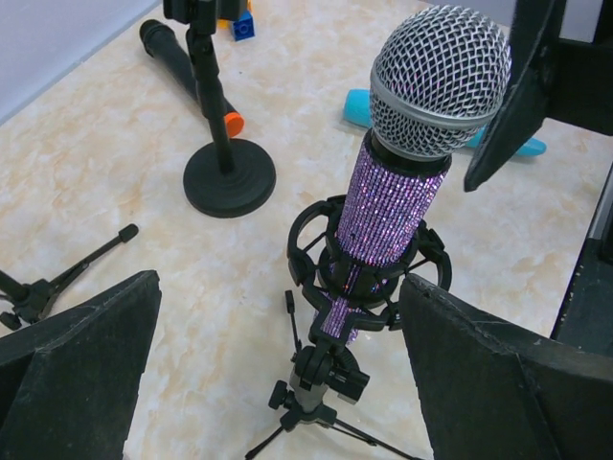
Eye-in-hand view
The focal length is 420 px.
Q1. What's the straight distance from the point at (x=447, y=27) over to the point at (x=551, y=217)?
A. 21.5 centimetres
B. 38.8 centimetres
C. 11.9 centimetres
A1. B

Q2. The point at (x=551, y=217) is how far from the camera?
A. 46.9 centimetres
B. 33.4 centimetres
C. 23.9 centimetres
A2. A

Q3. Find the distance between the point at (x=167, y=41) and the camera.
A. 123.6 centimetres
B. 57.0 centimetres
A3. B

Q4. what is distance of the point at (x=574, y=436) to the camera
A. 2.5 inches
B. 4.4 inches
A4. A

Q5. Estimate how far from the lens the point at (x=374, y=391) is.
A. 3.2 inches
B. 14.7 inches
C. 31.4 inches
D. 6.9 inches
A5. B

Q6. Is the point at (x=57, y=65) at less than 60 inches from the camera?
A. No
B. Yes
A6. B

